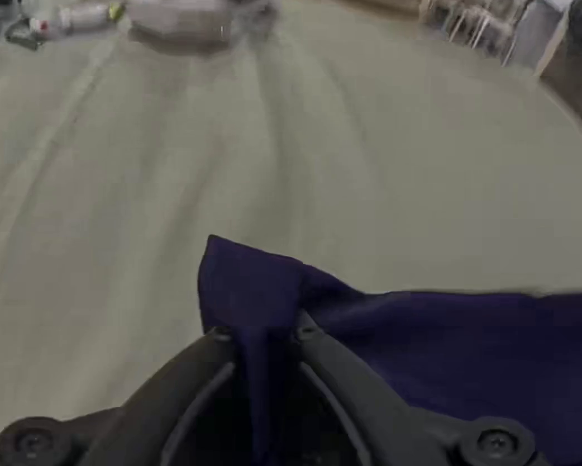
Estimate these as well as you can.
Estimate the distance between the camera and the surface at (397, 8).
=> The camera sees the surface at (397, 8) at a depth of 903 mm.
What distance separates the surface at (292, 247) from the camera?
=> Measured from the camera, the surface at (292, 247) is 225 mm away.
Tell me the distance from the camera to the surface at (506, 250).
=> Seen from the camera, the surface at (506, 250) lies at a depth of 279 mm.
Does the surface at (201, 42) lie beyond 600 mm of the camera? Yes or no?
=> No.
